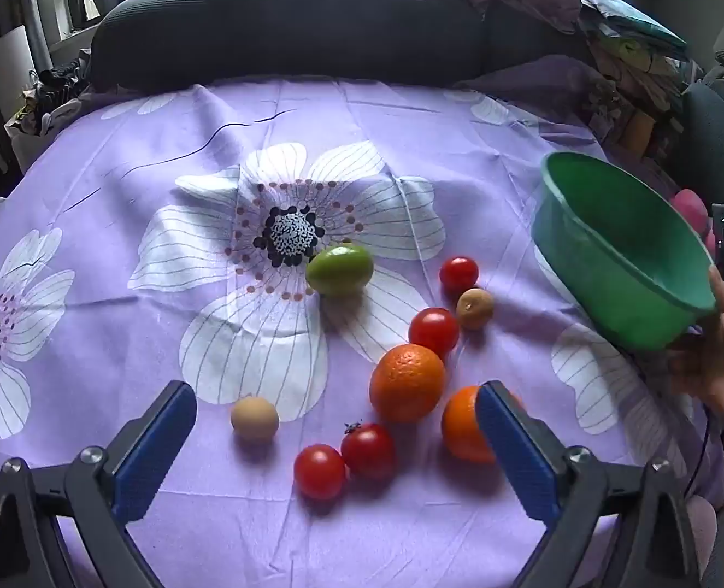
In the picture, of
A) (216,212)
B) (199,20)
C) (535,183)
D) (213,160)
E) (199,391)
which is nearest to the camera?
(199,391)

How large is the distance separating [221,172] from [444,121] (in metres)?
0.296

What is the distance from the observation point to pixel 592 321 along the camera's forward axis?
198mm

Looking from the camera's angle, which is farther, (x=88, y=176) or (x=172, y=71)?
(x=172, y=71)

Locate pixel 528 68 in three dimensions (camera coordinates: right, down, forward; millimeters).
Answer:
(322, -419, 466)

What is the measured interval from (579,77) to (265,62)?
0.602 m

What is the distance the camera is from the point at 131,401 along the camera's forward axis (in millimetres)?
139

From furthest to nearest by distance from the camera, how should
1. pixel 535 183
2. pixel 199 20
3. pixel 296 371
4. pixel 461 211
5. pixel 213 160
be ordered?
1. pixel 199 20
2. pixel 535 183
3. pixel 213 160
4. pixel 461 211
5. pixel 296 371

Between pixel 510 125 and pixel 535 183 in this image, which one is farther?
pixel 510 125

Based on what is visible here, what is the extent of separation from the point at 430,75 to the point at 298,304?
0.519 m

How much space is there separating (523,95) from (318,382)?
628 mm

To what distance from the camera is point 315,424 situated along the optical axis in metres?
0.169

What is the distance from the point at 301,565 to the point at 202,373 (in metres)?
0.114

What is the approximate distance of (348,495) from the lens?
144mm

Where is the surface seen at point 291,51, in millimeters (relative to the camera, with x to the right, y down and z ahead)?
(-111, -406, 445)

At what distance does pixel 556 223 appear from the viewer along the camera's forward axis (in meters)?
0.211

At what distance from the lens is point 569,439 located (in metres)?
0.160

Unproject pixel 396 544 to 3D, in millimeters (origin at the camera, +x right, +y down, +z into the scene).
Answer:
(18, 115, 123)

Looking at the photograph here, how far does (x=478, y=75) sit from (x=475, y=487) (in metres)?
0.653

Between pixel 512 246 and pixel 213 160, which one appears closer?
pixel 512 246

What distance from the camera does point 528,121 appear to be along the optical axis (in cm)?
43.1

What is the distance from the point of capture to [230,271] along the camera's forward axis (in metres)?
0.222

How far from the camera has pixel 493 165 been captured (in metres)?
0.332
